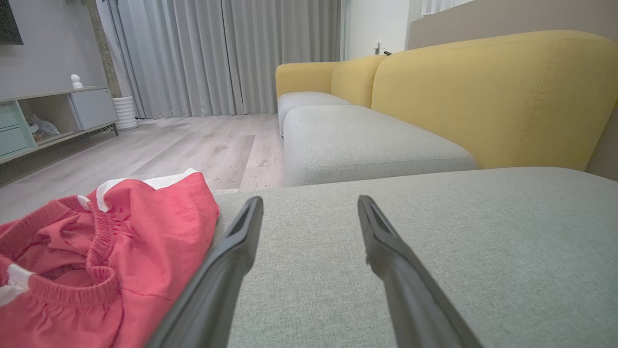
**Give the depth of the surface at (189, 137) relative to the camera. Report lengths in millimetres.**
I'd say 2278 mm.

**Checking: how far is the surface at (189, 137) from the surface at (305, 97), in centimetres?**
Around 119.4 cm.

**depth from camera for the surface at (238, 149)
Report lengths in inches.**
It's roughly 74.8 in from the lens.

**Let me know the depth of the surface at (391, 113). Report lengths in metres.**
Somewhere near 1.332 m.

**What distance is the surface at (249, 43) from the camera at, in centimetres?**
The depth is 318.0 cm.

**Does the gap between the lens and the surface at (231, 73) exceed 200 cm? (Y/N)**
Y

